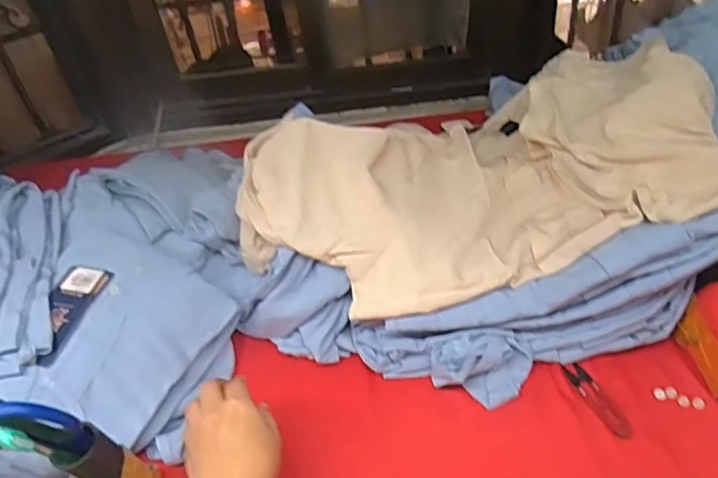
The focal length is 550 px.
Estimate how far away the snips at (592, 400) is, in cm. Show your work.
Edges: (566, 364), (630, 437)
Actual size ≈ 10.1 cm
Apparent size = √((630 − 566)² + (437 − 364)²) = 97 px
Distance from the camera = focal length × actual size ÷ apparent size = 550 × 10.1 ÷ 97 = 57.3 cm
